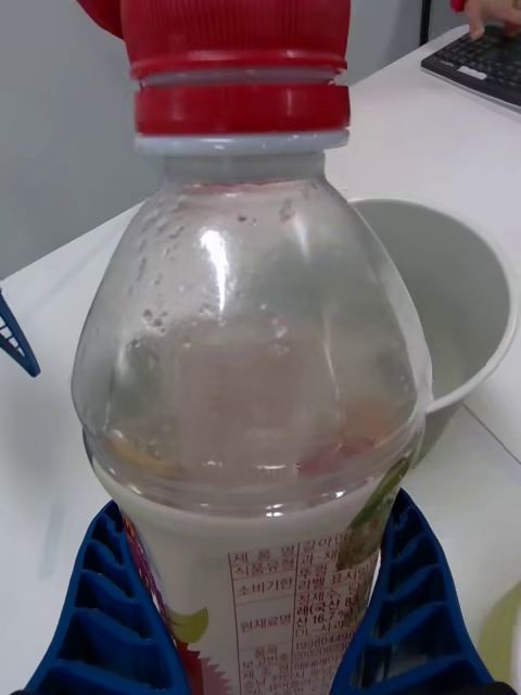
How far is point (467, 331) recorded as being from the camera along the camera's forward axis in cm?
37.9

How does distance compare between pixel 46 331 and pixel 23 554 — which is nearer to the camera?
pixel 23 554

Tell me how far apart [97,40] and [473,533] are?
154.5 cm

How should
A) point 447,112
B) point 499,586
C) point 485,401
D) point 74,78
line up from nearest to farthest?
1. point 499,586
2. point 485,401
3. point 447,112
4. point 74,78

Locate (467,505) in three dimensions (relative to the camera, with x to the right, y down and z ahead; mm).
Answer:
(214, 157, 428)

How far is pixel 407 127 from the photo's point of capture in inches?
30.05

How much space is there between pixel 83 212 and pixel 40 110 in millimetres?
370

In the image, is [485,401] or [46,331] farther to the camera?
[46,331]

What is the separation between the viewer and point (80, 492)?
531 mm

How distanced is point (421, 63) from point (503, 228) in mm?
501

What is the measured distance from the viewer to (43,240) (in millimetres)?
1597

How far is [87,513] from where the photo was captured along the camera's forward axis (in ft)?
1.688

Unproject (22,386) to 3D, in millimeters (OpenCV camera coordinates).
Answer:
(-356, 54, 645)

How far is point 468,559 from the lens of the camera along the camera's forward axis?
403 mm

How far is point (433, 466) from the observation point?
456mm

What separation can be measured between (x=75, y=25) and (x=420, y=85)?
1002mm

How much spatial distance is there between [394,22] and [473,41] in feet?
3.816

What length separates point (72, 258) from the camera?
0.792 meters

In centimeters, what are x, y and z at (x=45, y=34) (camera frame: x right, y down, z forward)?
(-59.0, -88.7, 118.1)

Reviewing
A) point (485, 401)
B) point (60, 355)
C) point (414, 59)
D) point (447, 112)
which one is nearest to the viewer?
point (485, 401)

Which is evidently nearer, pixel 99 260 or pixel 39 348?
pixel 39 348

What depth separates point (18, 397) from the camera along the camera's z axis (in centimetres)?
63.3

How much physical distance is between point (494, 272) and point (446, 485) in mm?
240
